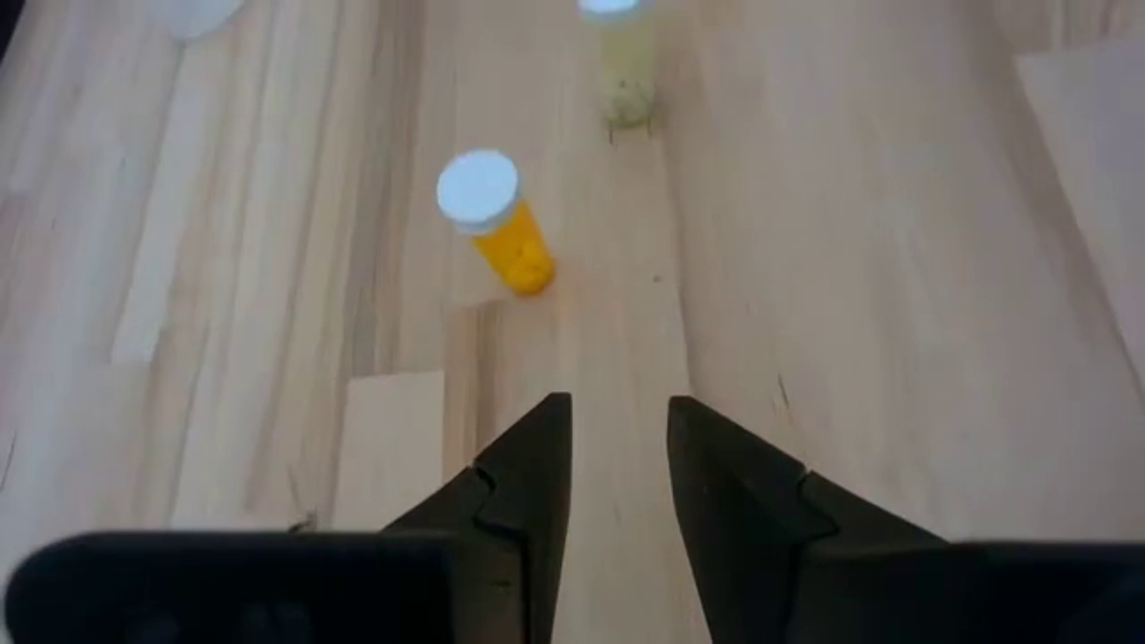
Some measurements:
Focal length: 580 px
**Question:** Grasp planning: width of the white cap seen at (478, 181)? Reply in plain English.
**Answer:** A grasp on the white cap seen at (478, 181) requires a jaw opening of about 26 mm.

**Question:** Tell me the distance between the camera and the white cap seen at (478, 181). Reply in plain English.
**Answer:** From the look of it, the white cap seen at (478, 181) is 183 mm from the camera.

